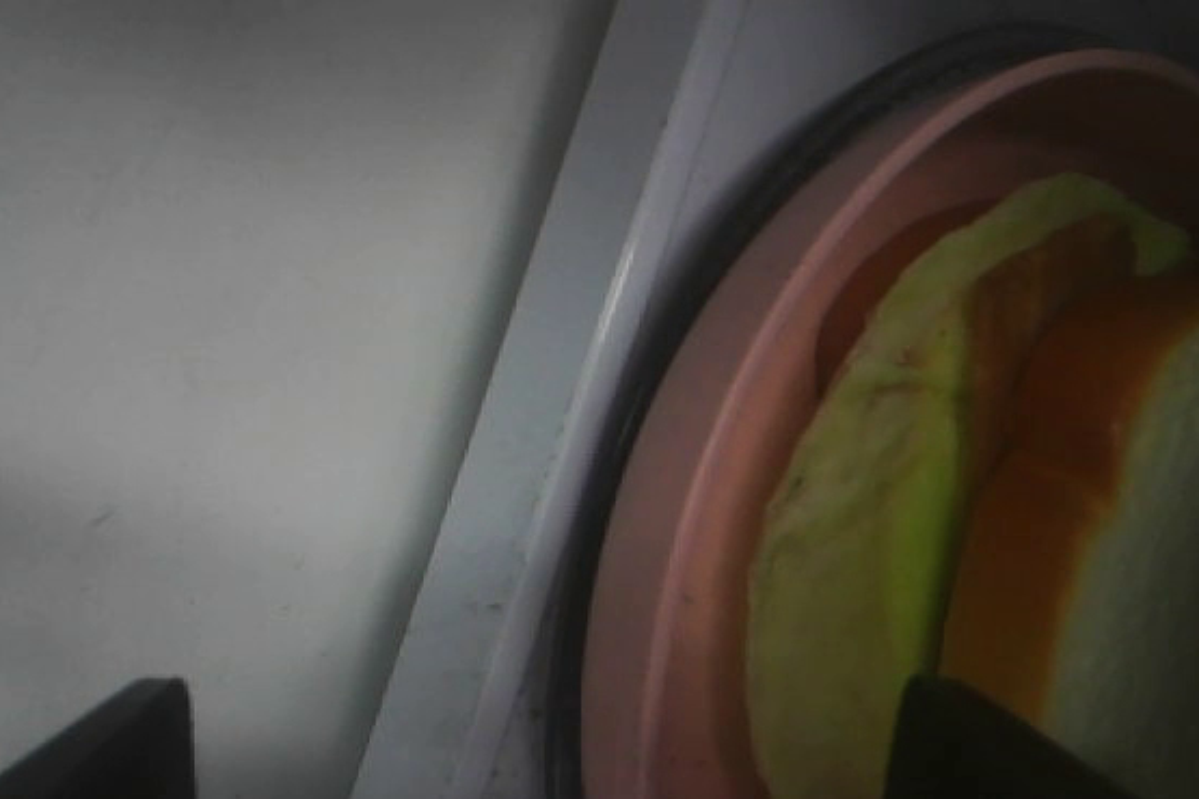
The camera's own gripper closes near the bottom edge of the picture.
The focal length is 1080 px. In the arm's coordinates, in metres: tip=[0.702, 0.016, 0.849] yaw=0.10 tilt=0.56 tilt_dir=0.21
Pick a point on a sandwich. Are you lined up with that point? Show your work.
Sandwich: pixel (1066, 540)
Spot straight below the gripper: (251, 507)
Offset right in the picture ≈ 0.112 m
Offset up in the picture ≈ 0.002 m
Picture right, in the arm's axes = (cos(yaw), sin(yaw)) = (cos(0.10), sin(0.10)) = (0.995, 0.100)
Picture up, in the arm's axes = (-sin(yaw), cos(yaw)) = (-0.100, 0.995)
Move = offset right × picture right + offset up × picture up = 0.112 × (0.995, 0.100) + 0.002 × (-0.100, 0.995) = (0.111, 0.013) m
New position = tip + move = (0.702, 0.016) + (0.111, 0.013) = (0.813, 0.029) m
Distance to move = √(0.111² + 0.013²) = 0.112 m
Lined up (within 0.02 m)? 0.112 ≥ 0.02, so no
